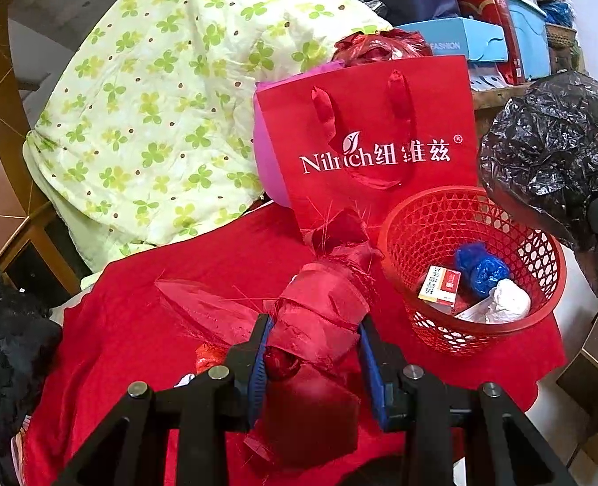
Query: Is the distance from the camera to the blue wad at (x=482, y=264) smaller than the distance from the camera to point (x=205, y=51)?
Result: yes
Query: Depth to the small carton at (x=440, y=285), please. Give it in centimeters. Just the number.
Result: 32.5
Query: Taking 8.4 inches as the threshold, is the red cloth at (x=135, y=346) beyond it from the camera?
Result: yes
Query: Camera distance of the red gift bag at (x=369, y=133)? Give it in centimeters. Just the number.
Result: 40.2
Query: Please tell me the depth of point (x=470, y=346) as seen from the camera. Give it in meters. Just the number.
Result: 0.260
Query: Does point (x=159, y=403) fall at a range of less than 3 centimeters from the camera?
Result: no
